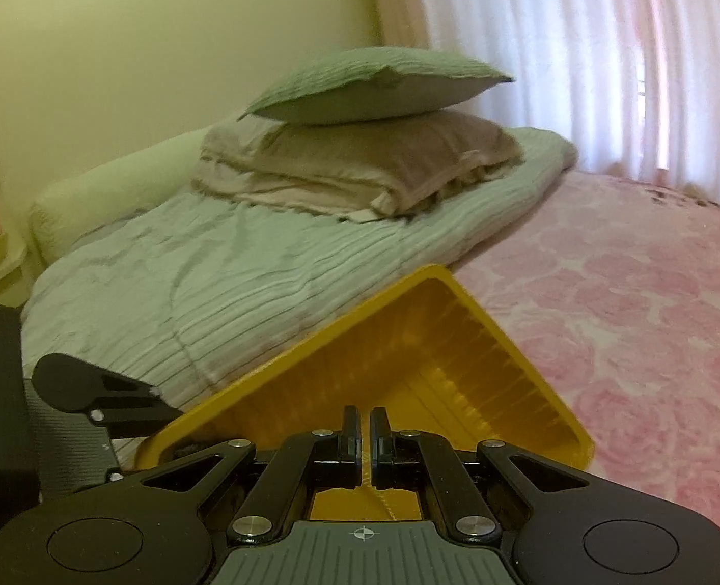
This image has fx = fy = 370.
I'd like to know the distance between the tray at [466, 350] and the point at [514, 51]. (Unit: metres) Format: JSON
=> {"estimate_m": 1.879}
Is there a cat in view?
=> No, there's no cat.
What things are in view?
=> A bed with folded bedding and a green pillow, a yellow plastic bin, light curtains, a pink floral surface, and black grippers.
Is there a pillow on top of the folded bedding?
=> Yes, a green pillow rests on top of the folded bedding.
